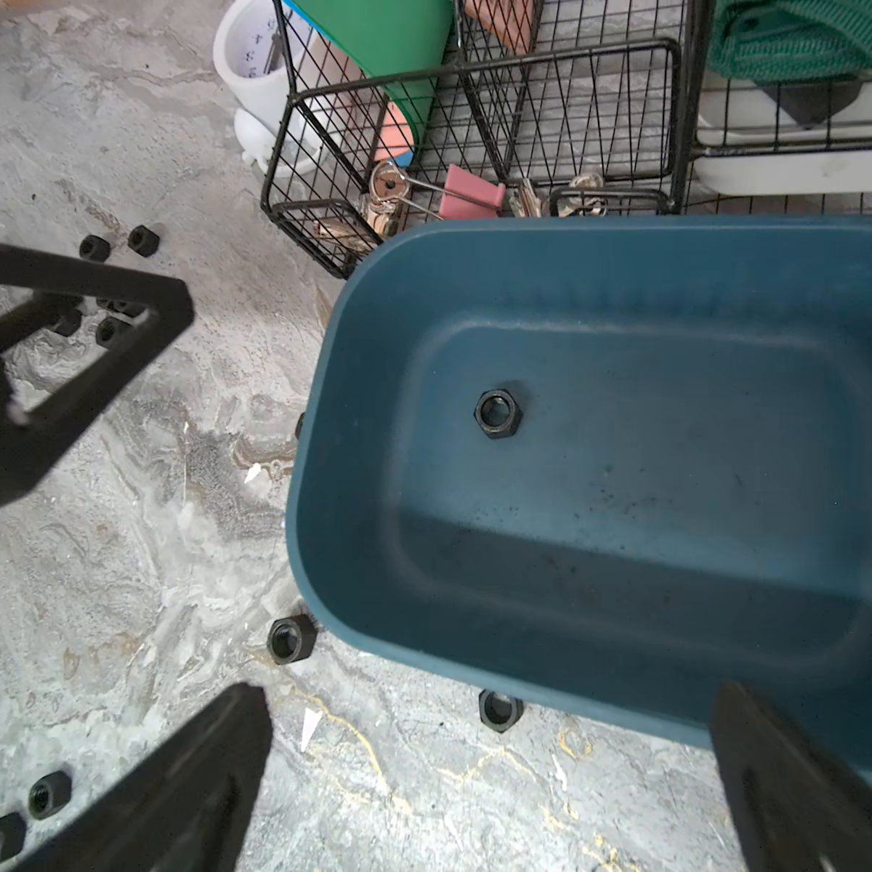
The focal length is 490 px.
how far in front of the tool tip is the dark teal storage box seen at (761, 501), along the approach
Answer:
11.7cm
how far is the hand from the nut seen at (495, 413) at the finger tips
Answer:
16.7cm
The dark teal storage box on the left side of the tool? True or false?
Answer:
false
